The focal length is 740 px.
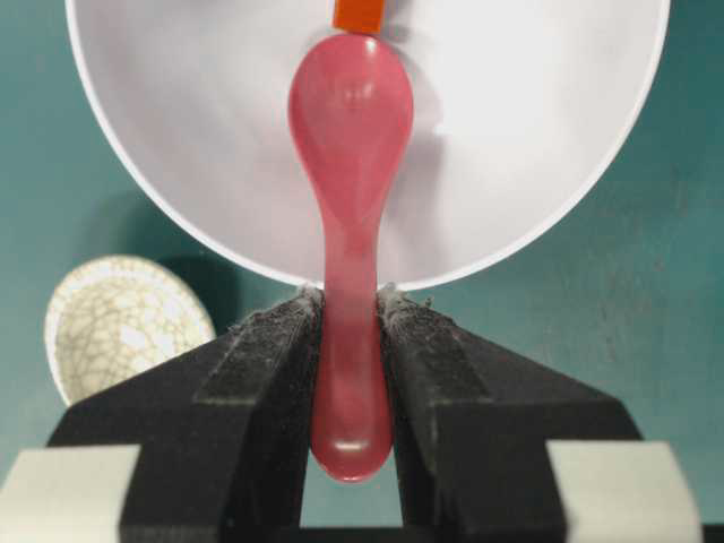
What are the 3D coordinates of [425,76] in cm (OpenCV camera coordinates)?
(2.3, -6.8, 24.5)

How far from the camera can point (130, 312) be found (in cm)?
27.3

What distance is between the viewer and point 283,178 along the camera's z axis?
22.9cm

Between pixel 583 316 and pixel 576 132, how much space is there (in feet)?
0.302

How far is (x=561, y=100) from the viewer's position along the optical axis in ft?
0.703

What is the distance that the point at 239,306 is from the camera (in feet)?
0.924

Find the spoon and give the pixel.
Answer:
(351, 125)

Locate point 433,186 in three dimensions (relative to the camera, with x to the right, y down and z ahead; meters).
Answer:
(0.024, -0.030, 0.229)

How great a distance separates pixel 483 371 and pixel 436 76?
16.7cm

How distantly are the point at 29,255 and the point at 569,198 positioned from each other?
0.659 ft

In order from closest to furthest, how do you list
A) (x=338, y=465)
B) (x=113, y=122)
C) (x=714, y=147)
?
1. (x=338, y=465)
2. (x=113, y=122)
3. (x=714, y=147)

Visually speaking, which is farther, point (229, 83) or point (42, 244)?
point (42, 244)

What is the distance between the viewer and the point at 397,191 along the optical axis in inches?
9.11

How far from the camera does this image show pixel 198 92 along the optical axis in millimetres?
223

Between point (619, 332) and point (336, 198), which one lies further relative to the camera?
point (619, 332)

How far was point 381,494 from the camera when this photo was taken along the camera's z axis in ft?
0.990

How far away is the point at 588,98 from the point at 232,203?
0.105 meters

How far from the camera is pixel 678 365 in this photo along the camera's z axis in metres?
0.279

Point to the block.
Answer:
(361, 13)
